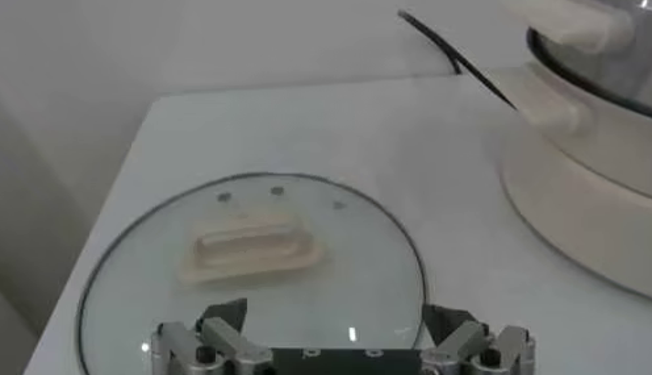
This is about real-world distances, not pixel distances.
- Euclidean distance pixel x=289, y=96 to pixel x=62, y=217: 441 mm
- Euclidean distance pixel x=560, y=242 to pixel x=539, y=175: 59 mm
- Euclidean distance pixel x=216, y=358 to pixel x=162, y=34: 528 mm
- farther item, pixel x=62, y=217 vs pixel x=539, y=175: pixel x=62, y=217
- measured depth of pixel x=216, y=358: 153 mm
